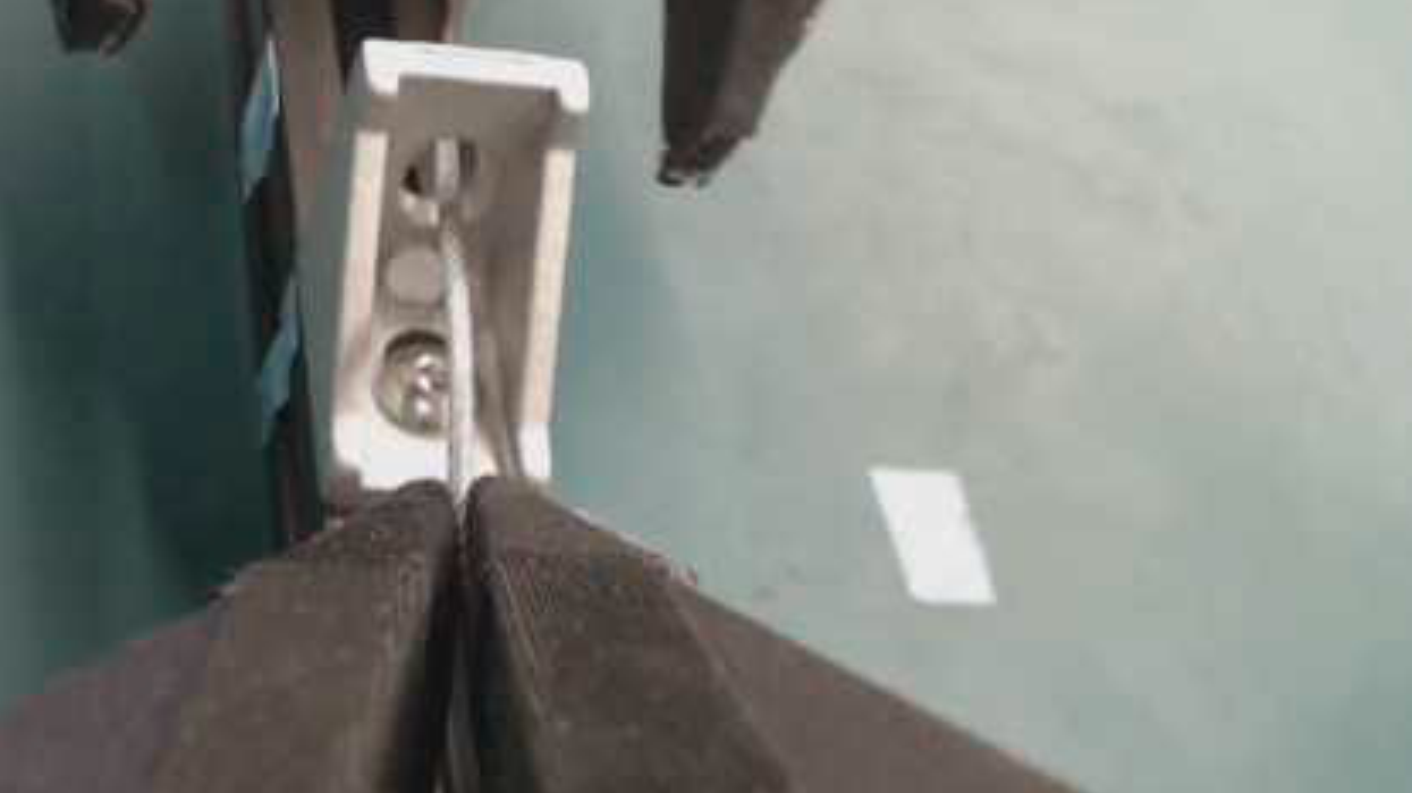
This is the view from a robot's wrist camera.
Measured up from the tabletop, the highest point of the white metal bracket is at 63mm.
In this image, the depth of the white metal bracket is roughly 179mm.
